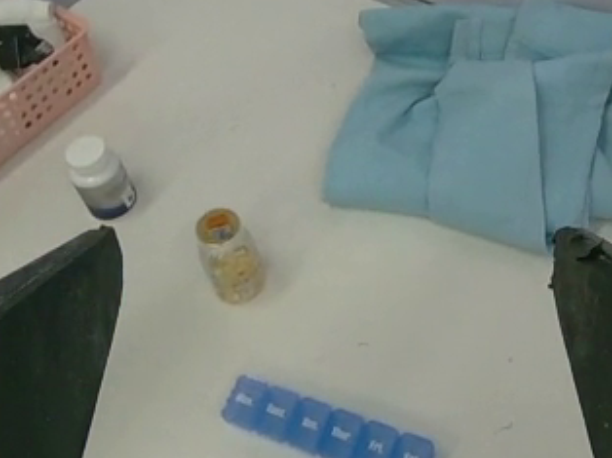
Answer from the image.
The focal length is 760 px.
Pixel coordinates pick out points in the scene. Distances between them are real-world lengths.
From point [303, 47] to point [412, 119] it is 20.4 centimeters.
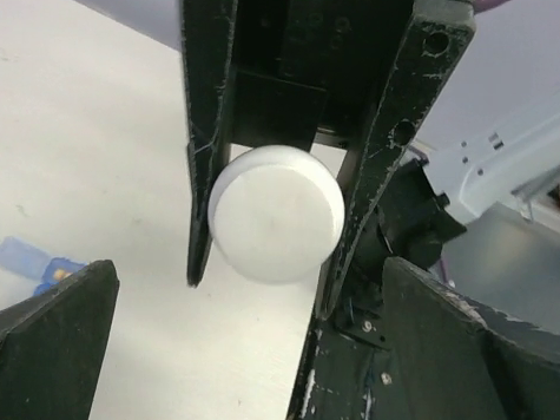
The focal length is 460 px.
From point [79, 348] to point [66, 419] it is 1.7 centimeters.
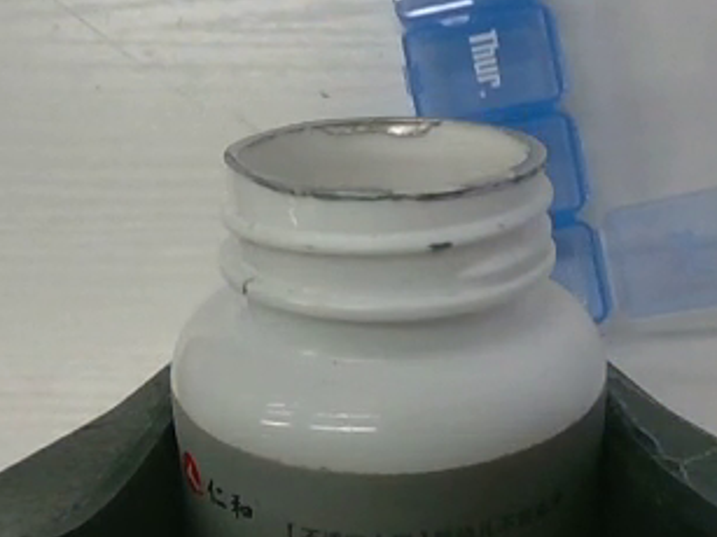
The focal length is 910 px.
From point [472, 493] to point [552, 503] it is 1.2 centimeters.
